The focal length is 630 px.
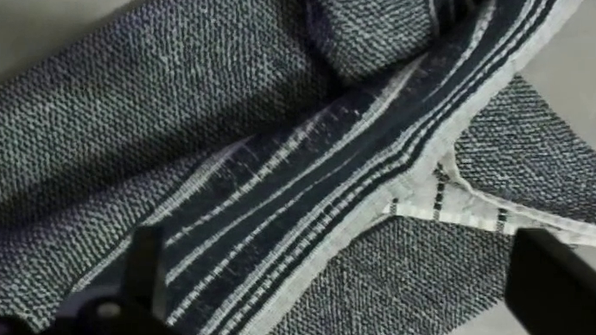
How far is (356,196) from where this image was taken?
1.052 feet

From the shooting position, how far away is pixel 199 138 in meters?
0.331

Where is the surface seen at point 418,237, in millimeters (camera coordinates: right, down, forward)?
(67, 40, 369)

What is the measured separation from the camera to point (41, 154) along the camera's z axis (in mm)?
315

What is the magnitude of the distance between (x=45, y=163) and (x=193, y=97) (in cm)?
8.4

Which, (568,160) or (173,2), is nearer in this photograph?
(173,2)

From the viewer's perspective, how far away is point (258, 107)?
34.0cm

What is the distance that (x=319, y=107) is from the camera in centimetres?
33.8

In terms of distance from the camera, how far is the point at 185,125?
328 millimetres

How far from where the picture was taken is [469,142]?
0.363m

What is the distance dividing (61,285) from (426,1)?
0.235 metres

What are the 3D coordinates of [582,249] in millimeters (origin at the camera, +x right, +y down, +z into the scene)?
(183, 54, 437)

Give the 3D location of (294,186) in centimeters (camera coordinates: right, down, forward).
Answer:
(-0.2, 0.9, 32.0)

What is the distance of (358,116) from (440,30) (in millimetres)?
67

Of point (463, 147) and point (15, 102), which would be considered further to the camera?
point (463, 147)

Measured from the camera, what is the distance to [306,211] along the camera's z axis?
315 millimetres

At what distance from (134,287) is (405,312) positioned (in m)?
0.271

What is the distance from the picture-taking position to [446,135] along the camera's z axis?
13.01 inches

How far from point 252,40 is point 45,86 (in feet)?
0.361

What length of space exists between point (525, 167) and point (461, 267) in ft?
0.219

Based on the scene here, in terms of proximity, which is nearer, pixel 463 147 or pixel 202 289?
pixel 202 289
